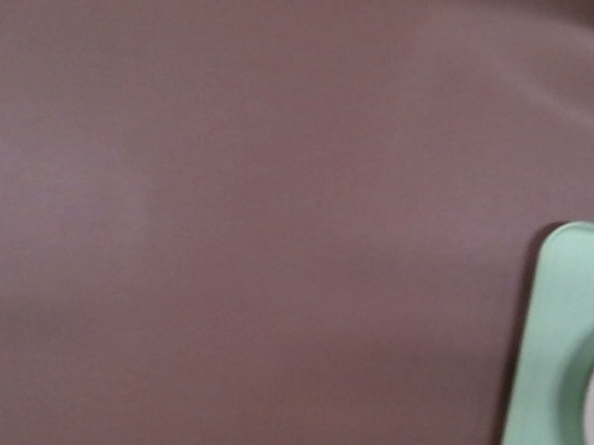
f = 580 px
depth reading for point <492, 38> - 523 millimeters
point <229, 251> to point <116, 113> dist - 146 millimeters
camera range to point <229, 251> - 502 millimeters
camera depth of point <116, 113> - 497 millimeters
point <157, 202> observed depth - 499 millimeters
point <248, 35> camera depth - 507 millimeters
